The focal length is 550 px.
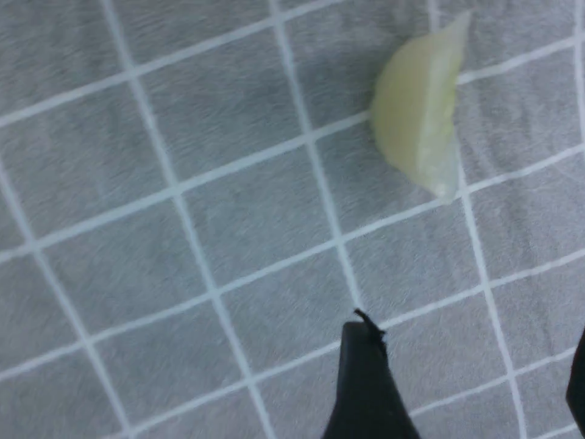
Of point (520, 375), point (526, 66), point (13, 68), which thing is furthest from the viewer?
point (520, 375)

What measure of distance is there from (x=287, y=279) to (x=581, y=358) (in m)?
0.109

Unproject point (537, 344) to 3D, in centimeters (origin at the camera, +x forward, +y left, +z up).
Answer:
(23.8, -10.3, -5.3)

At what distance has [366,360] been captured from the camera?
0.098 m

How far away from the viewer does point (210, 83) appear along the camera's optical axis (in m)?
0.185

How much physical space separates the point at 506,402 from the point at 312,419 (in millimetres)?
86

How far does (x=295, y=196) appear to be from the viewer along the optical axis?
19.9 cm

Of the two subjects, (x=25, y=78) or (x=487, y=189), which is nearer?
(x=25, y=78)

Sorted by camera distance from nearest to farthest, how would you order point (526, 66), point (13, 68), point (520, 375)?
point (13, 68), point (526, 66), point (520, 375)

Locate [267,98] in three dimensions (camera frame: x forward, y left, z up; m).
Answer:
(0.190, 0.009, 0.042)

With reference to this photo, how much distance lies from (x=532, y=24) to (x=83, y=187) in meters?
0.167

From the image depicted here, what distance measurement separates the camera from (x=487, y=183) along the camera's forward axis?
215 millimetres

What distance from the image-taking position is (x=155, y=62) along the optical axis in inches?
7.12

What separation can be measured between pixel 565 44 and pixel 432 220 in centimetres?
7.9

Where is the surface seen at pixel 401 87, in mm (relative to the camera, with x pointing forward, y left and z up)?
(196, -38, 46)

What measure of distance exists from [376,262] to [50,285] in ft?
0.390

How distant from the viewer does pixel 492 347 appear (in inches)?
9.24

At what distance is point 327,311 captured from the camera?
0.211m

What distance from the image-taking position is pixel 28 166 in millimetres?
181

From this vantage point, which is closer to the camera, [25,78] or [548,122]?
[25,78]

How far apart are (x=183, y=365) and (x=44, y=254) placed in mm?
65

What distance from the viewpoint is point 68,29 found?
17.4cm

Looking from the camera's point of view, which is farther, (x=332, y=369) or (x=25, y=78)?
(x=332, y=369)
